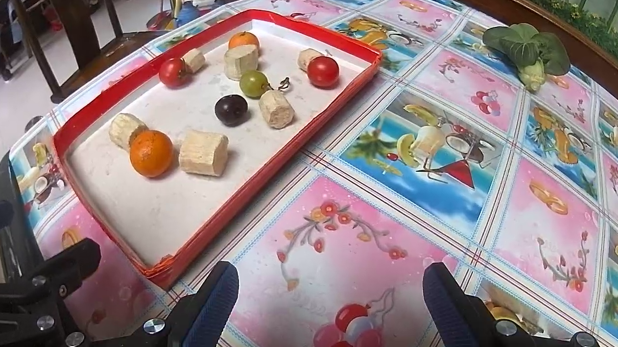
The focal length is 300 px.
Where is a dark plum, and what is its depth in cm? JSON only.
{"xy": [231, 109], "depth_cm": 23.1}
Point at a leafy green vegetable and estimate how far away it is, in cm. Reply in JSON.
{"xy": [529, 52], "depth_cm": 32.3}
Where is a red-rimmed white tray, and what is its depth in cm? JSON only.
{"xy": [280, 157], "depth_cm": 20.2}
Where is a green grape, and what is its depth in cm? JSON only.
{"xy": [252, 83], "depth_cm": 25.6}
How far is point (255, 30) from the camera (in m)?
0.35
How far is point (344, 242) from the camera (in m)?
0.20
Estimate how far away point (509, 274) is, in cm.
18.8
